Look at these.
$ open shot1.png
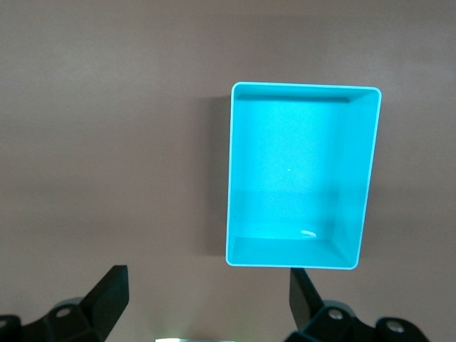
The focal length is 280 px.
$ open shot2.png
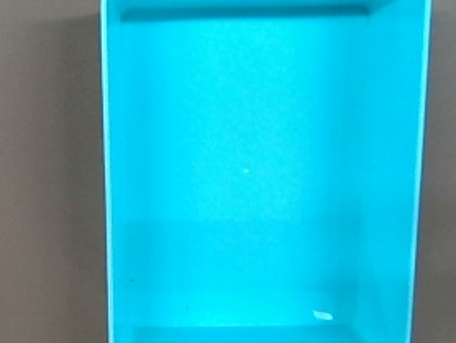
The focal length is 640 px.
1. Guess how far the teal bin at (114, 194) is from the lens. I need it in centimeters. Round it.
50 centimetres.
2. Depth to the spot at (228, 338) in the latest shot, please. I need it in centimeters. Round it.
58 centimetres.
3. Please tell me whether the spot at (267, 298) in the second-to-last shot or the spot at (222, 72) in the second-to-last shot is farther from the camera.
The spot at (267, 298) in the second-to-last shot.
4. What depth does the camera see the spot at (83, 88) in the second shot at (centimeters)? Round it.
55 centimetres.
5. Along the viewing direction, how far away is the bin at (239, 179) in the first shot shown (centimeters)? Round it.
56 centimetres.
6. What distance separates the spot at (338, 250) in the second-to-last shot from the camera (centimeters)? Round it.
54 centimetres.
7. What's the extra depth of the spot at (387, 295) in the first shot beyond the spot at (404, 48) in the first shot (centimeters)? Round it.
9 centimetres.
